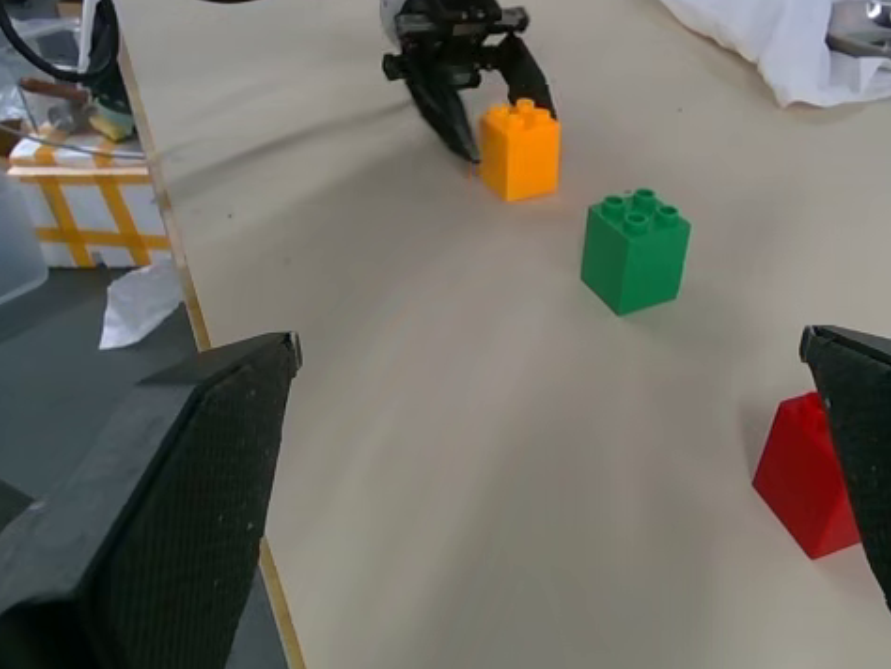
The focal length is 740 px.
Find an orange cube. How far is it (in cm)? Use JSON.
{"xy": [521, 136], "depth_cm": 37.8}
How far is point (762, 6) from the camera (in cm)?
58.4
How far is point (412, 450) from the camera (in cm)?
25.4
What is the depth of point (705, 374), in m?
0.291
